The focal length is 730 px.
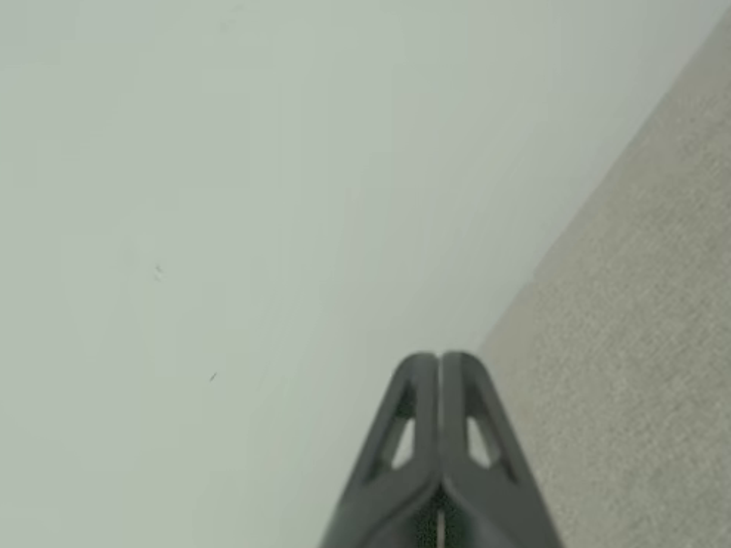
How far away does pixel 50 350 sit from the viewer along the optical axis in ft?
2.612

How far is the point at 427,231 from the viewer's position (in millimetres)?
674

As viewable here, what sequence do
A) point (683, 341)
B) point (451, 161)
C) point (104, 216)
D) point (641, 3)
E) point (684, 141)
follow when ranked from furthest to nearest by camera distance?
point (104, 216) > point (451, 161) > point (641, 3) > point (684, 141) > point (683, 341)

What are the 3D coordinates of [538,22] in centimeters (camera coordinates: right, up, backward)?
(13.6, 19.7, -57.1)

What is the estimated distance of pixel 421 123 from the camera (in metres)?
0.623

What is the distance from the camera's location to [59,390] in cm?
82.6

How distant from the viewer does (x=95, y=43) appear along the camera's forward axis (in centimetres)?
62.1

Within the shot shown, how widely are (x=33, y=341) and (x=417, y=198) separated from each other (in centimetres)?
44.2

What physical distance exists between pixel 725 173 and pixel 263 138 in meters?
0.439

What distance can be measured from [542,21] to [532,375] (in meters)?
0.324

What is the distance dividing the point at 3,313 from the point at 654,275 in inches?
27.14

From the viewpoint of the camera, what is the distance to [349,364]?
0.766 meters

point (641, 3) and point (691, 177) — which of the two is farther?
point (641, 3)

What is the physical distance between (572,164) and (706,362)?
0.412 m

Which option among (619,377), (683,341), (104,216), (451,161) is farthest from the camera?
(104,216)

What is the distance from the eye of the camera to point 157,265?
72.6 centimetres

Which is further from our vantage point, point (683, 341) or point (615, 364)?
point (615, 364)

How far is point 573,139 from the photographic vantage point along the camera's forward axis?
615mm

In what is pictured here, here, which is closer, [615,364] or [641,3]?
[615,364]

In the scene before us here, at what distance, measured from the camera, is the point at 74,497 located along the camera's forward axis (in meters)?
0.924

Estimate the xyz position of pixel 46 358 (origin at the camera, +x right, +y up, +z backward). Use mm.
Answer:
(-341, -91, -801)

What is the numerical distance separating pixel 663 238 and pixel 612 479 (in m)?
0.110

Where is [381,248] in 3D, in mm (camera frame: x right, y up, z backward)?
(16, 24, -689)
